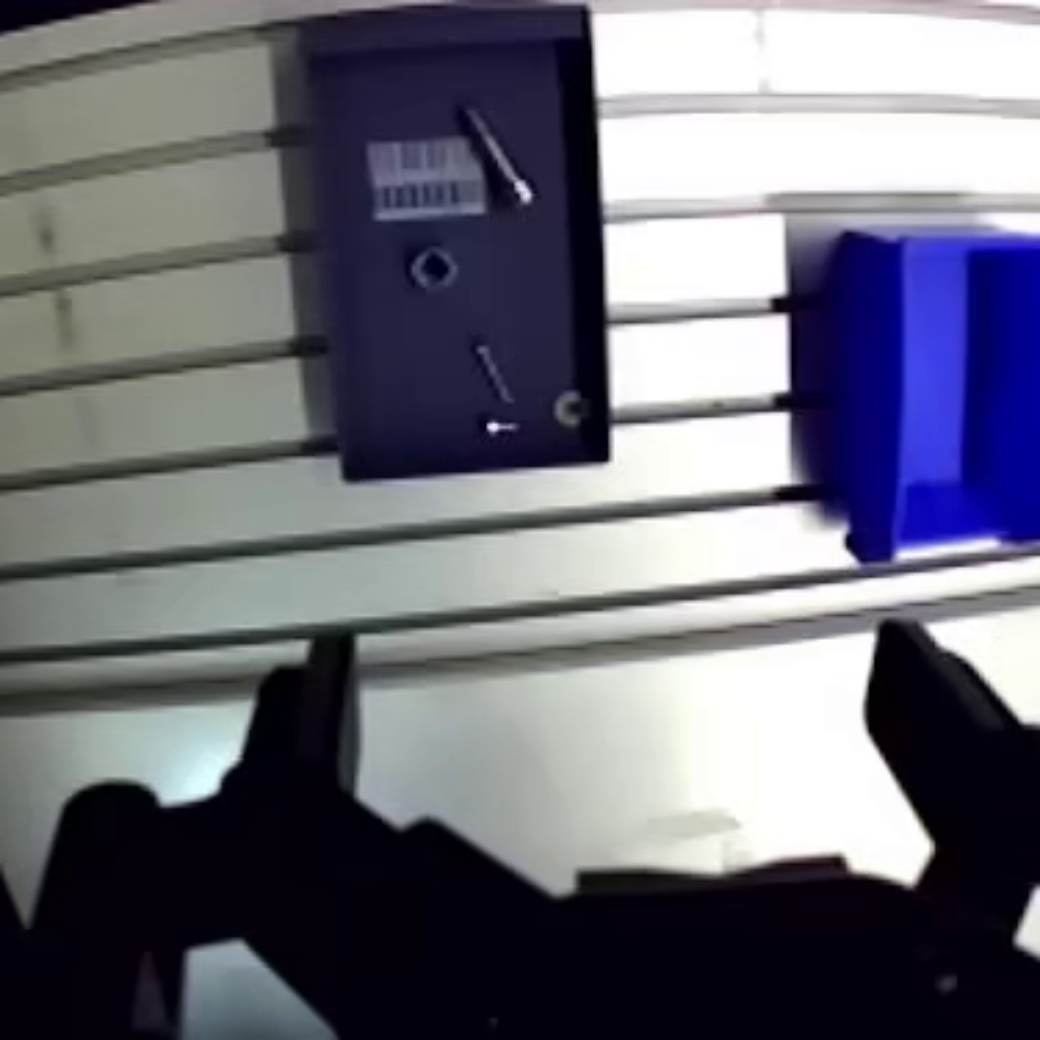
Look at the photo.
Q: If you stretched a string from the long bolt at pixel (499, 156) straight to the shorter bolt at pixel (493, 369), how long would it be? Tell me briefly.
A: Somewhere around 100 mm.
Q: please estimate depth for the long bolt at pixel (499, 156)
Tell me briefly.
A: It's 447 mm away.
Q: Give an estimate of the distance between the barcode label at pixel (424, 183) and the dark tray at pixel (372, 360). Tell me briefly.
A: Straight line: 86 mm.
